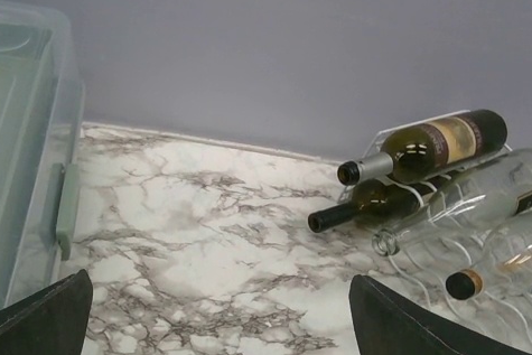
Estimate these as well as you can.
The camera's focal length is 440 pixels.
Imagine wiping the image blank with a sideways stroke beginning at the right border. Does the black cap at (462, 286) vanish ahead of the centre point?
yes
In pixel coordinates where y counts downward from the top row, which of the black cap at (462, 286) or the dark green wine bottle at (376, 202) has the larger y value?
the black cap
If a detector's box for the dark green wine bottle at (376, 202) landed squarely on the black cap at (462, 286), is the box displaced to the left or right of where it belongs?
right
